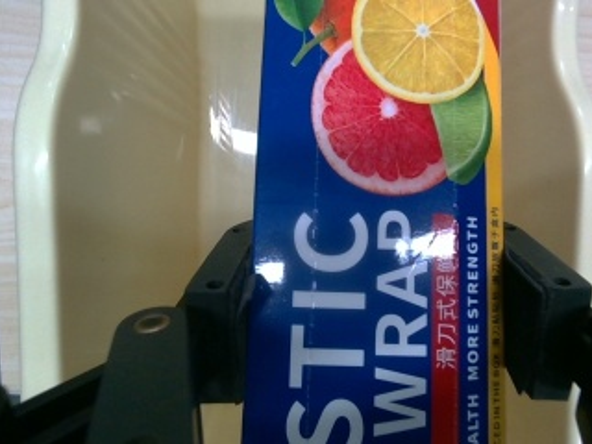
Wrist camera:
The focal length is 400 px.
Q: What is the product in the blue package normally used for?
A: It is normally used to cover or wrap food to keep it fresh.
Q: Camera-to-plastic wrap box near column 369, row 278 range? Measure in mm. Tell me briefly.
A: Approximately 81 mm.
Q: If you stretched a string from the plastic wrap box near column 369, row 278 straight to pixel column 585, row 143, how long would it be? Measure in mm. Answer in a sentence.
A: The distance is about 92 mm.
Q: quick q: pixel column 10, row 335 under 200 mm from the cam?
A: No
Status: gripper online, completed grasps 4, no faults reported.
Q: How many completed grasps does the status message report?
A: 4 grasps
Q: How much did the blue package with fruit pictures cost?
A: The photo doesn't show a price, so I can't tell what it cost.
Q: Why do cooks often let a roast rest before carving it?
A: Resting helps the meat keep its juices when it is cut.
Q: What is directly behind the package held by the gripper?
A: A cream-colored container
